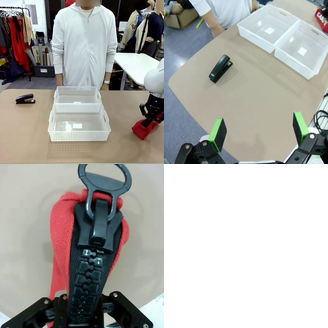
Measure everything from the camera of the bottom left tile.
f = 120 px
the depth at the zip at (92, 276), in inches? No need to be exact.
3 inches

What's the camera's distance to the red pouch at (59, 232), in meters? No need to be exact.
0.07 meters

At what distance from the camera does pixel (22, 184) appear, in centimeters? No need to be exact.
13 centimeters

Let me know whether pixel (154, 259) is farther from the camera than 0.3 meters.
no

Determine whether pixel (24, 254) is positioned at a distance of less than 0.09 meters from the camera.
no

